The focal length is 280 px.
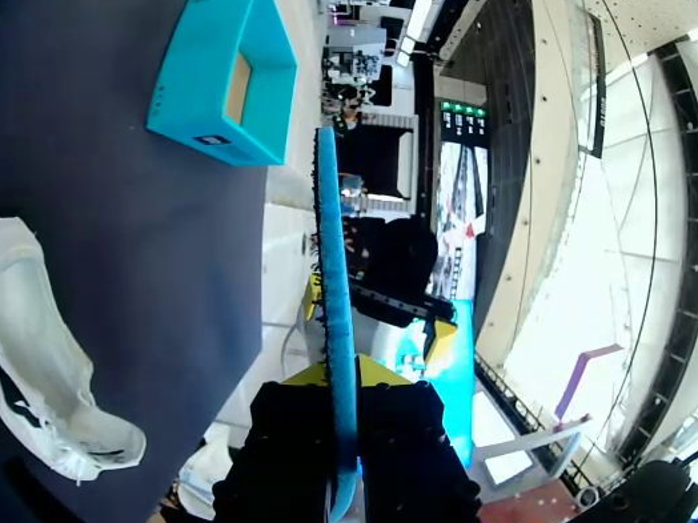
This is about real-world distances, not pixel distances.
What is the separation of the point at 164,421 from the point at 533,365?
5.79 m

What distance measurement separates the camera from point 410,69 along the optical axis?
6566 mm

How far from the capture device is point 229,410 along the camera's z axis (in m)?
2.34

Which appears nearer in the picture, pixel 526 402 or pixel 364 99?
pixel 526 402

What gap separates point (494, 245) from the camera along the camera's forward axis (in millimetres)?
6065

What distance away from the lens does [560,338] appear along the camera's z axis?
3872mm

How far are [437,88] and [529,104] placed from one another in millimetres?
2748

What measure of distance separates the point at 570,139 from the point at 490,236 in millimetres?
3164

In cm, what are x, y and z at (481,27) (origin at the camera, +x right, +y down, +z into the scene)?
(378.1, -660.0, 523.5)

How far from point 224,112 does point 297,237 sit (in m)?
5.11

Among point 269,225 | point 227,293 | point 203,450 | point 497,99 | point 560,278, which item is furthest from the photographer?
point 497,99

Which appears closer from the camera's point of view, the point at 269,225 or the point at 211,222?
the point at 211,222

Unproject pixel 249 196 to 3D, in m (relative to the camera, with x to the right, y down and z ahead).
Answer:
(-0.305, -0.198, 0.812)

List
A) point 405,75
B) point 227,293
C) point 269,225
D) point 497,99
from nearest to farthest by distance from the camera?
point 227,293 < point 269,225 < point 497,99 < point 405,75

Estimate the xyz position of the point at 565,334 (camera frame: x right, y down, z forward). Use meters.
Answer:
(3.798, 1.350, 3.774)

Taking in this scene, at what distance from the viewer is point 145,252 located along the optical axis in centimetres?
35.8

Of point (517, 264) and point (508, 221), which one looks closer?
point (517, 264)

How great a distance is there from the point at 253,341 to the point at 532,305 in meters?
5.75

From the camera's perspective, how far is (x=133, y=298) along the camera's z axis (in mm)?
332

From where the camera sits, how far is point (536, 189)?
4.55 meters

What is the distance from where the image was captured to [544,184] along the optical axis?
4484 mm

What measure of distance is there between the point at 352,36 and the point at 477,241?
6050mm

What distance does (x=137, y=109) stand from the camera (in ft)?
0.90
